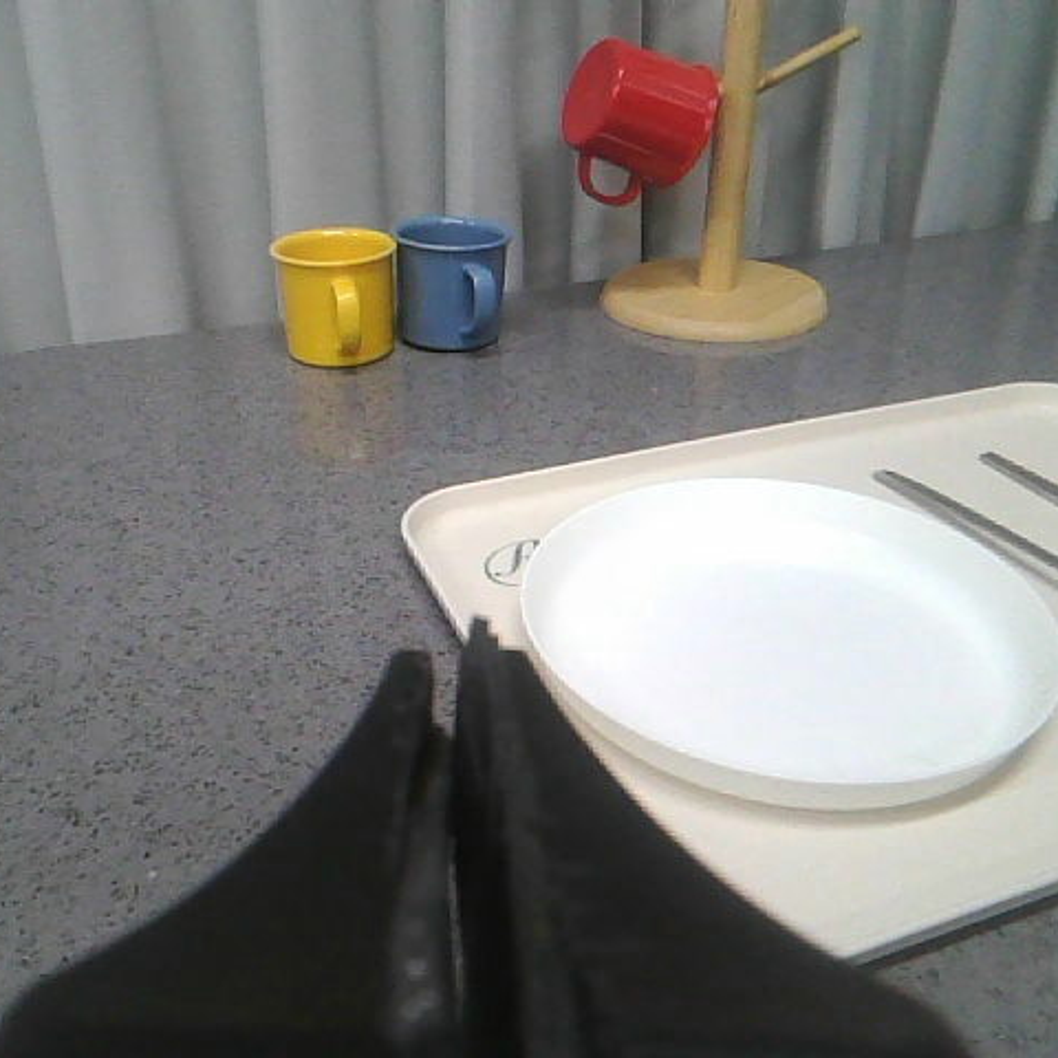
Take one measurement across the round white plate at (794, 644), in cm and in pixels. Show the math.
Physical span: about 17.5 cm
Opposite edges: (526, 582), (1054, 704)
Span in pixels = sqrt((1054 - 526)^2 + (704 - 582)^2) = 542 px
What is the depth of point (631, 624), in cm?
40.7
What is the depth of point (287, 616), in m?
0.423
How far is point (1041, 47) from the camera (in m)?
0.859
